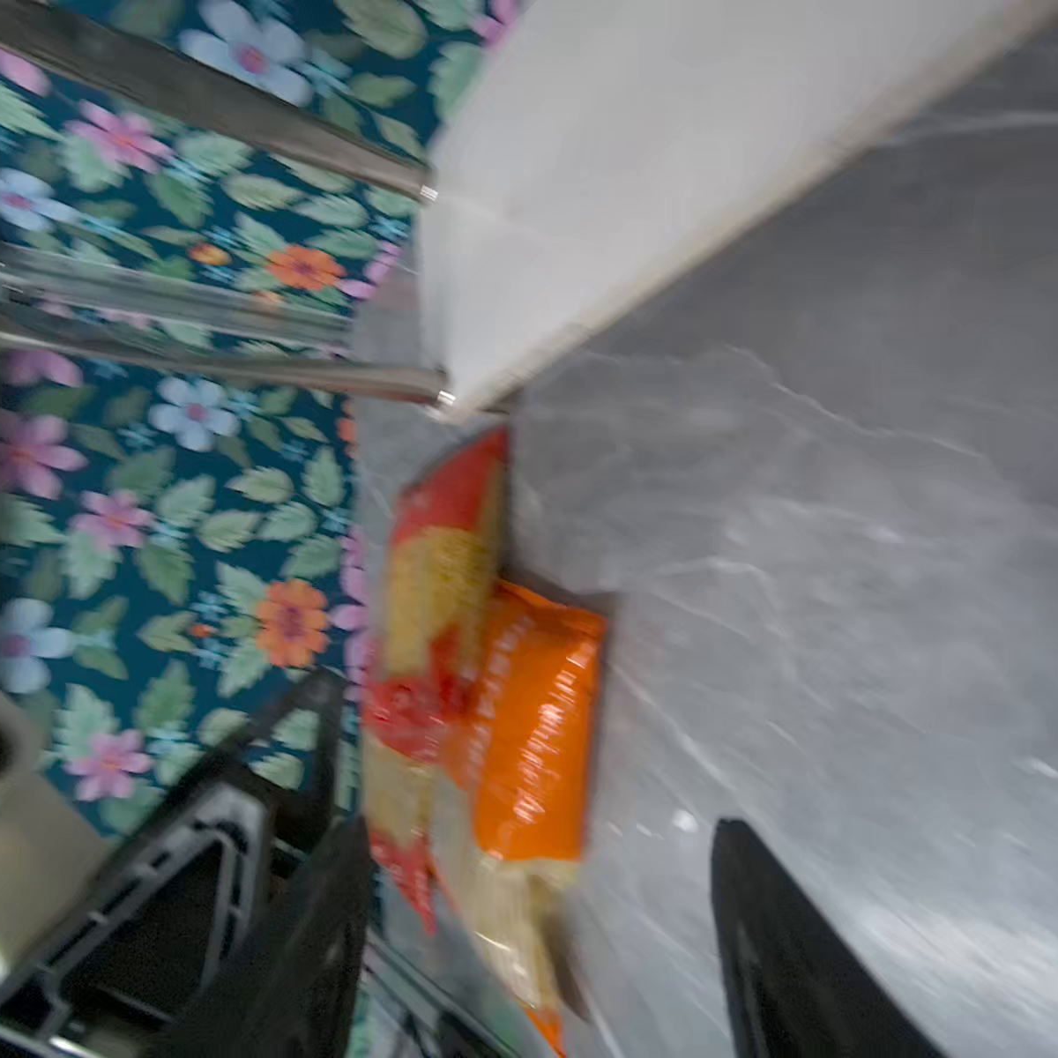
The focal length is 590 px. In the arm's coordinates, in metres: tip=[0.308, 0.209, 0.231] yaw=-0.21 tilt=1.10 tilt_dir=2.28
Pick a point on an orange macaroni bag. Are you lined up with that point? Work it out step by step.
Orange macaroni bag: pixel (516, 747)
Where the gripper would land if lowered vertically: (528, 848)
Gap right in the picture ≈ -0.252 m
Gap up in the picture ≈ -0.064 m (measured parallel to the ground, though from here the point appears above the landing spot)
Picture right, in the arm's axes = (cos(yaw), sin(yaw)) = (cos(-0.21), sin(-0.21)) = (0.978, -0.208)
Picture up, in the arm's axes = (-sin(yaw), cos(yaw)) = (0.208, 0.978)
Move = gap right × picture right + gap up × picture up = -0.252 × (0.978, -0.208) + (-0.064) × (0.208, 0.978) = (-0.260, -0.010) m
Goal = tip + move = (0.308, 0.209) + (-0.260, -0.010) = (0.048, 0.199) m
Length of the move = √((-0.260)² + (-0.010)²) = 0.260 m
Lined up (within 0.02 m)? 0.260 ≥ 0.02, so no
